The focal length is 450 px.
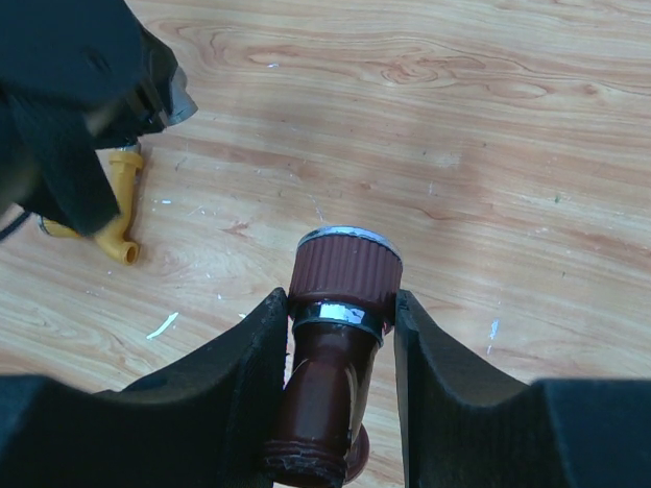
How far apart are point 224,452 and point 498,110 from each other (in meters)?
0.331

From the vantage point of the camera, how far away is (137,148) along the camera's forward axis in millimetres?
409

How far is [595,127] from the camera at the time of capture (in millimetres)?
311

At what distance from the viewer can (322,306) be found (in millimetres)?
132

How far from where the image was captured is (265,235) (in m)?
0.370

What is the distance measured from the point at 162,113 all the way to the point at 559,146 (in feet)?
0.883

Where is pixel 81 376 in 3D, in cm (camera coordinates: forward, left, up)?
(39.4, 20.4, -11.2)

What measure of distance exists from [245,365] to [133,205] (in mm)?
365

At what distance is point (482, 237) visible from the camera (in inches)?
12.62

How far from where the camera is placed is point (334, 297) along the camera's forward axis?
0.435ft

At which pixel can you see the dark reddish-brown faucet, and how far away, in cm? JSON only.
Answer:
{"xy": [341, 349], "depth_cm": 12.5}

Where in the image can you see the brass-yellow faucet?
(119,222)

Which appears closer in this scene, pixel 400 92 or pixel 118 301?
pixel 400 92

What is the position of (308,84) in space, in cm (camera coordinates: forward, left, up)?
(38.6, 1.4, 13.6)

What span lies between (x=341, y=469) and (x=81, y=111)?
0.106 metres

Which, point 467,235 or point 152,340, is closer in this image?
point 467,235

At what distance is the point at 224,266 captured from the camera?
37.6 cm

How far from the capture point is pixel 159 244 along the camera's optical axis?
397 mm

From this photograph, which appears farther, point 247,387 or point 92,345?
point 92,345
